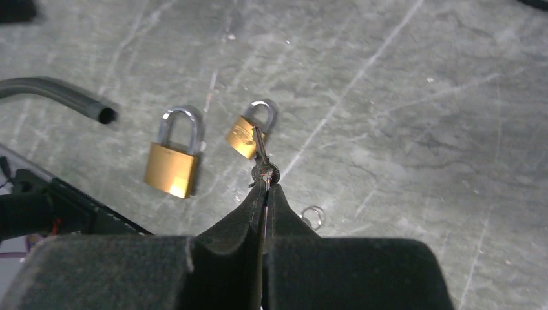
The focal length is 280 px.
| max dimension of the brass padlock at (172, 164) | 10.1 cm. |
